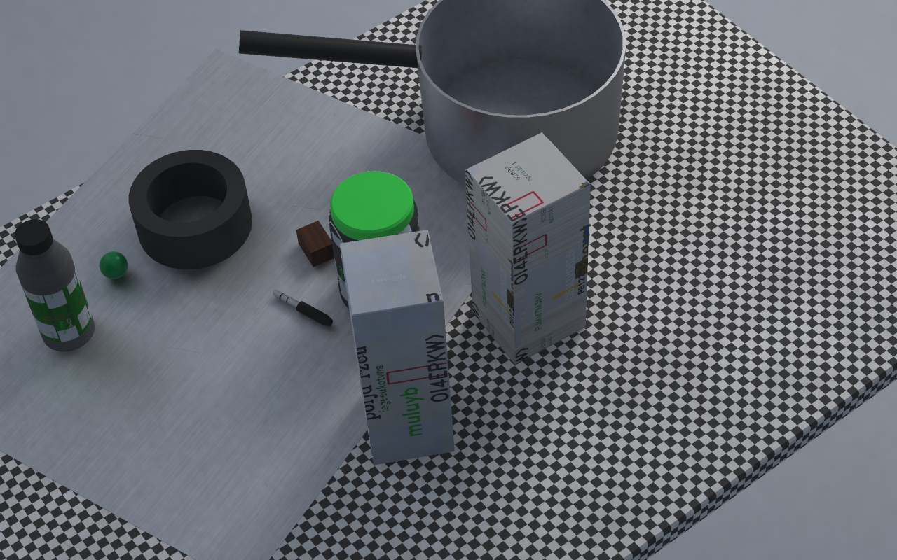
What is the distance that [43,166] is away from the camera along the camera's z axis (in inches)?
100.94

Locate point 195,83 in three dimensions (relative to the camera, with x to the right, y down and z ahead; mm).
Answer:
(-263, -204, 1717)

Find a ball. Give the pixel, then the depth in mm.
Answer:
[113, 264], 1537 mm

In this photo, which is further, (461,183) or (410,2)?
(410,2)

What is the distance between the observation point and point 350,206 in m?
1.43

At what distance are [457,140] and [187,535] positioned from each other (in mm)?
453

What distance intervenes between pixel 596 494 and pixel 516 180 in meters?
0.27

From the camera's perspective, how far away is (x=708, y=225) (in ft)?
5.14

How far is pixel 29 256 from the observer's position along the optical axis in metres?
1.42

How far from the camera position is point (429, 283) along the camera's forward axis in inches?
49.82

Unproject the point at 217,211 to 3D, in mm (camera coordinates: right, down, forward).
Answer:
(-215, -64, 1540)

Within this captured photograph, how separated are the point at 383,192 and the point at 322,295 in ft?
0.47

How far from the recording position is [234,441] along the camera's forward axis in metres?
1.44

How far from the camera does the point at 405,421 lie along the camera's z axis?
137.1 cm

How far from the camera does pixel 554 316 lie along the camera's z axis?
145.5 cm

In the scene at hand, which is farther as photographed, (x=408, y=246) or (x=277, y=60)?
(x=277, y=60)

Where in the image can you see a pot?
(498, 75)

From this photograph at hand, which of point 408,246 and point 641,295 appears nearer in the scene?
point 408,246

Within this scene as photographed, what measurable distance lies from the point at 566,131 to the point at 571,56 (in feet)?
0.59
